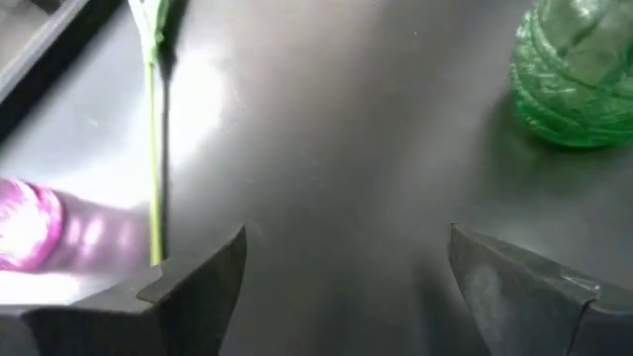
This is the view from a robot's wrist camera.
Kindly provide the distance between the spot at 276,311 and the spot at 251,239. Give it in cm. Just the number. 4.3
Kindly provide the distance between the spot at 473,93 and the spot at 475,264. Give it in cm. Just the number. 12.6
Kindly provide the distance between the spot at 305,230 and the spot at 284,263. Give it in cm. Just the number. 2.1
how far away is the spot at 284,263 from the camera in this shot
Give it in cm. Just the number. 17.9
Need the farther of the spot at 475,264 and the spot at 251,239 from the camera. spot at 251,239
Camera distance of the spot at 473,93, in cm? Just the number. 18.2
Is the spot at 19,238 or is the spot at 305,230 the farther one from the camera? spot at 19,238
Depth reading at the spot at 276,311, in cm? Just the number. 17.1
